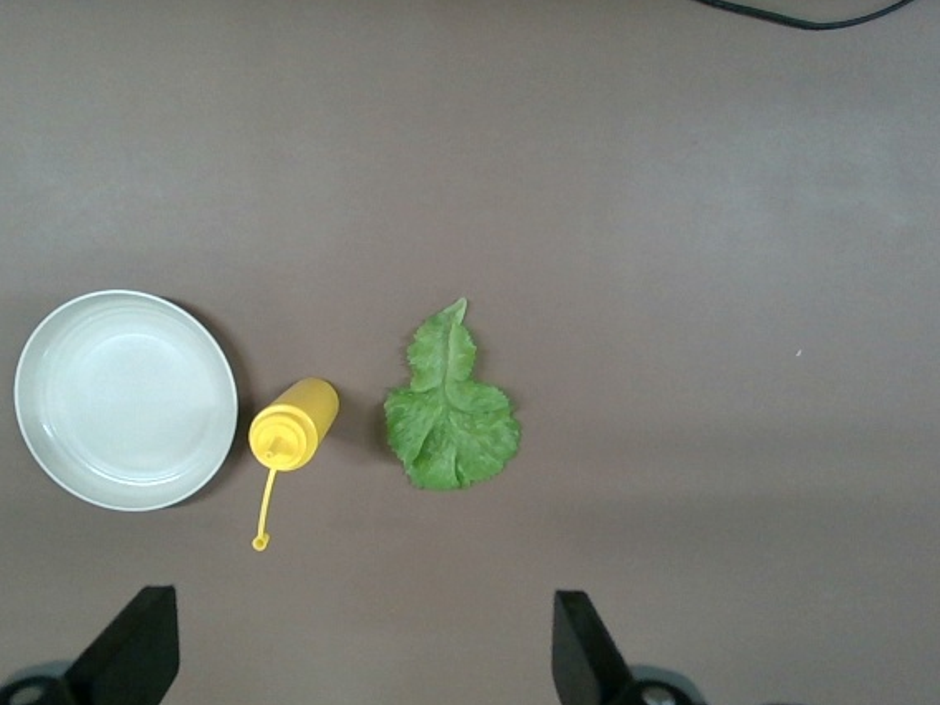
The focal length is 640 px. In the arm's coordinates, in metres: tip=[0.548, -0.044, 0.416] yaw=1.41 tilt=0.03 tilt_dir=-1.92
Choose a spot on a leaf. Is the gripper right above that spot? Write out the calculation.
Leaf: at (452, 426)
Where the gripper would land: (411, 388)
Error right in the image ≈ 0.036 m
Error up in the image ≈ -0.034 m
Image right, in the arm's axes = (cos(yaw), sin(yaw)) = (cos(1.41), sin(1.41)) = (0.160, 0.987)
Image up, in the arm's axes = (-sin(yaw), cos(yaw)) = (-0.987, 0.160)
Move = error right · image right + error up · image up = 0.036 · (0.160, 0.987) + (-0.034) · (-0.987, 0.160) = (0.039, 0.030) m
New position = tip + move = (0.548, -0.044) + (0.039, 0.030) = (0.587, -0.014) m
Distance to move = √(0.039² + 0.030²) = 0.049 m
Lined up (within 0.02 m)? 0.049 ≥ 0.02, so no
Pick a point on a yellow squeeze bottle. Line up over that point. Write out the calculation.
Yellow squeeze bottle: at (287, 431)
Where the gripper would land: (411, 388)
Error right in the image ≈ -0.080 m
Error up in the image ≈ -0.010 m
Image right, in the arm's axes = (cos(yaw), sin(yaw)) = (cos(1.41), sin(1.41)) = (0.160, 0.987)
Image up, in the arm's axes = (-sin(yaw), cos(yaw)) = (-0.987, 0.160)
Move = error right · image right + error up · image up = -0.080 · (0.160, 0.987) + (-0.010) · (-0.987, 0.160) = (-0.003, -0.081) m
New position = tip + move = (0.548, -0.044) + (-0.003, -0.081) = (0.545, -0.125) m
Distance to move = √((-0.003)² + (-0.081)²) = 0.081 m
Already lined up (within 0.02 m)? 0.081 ≥ 0.02, so no
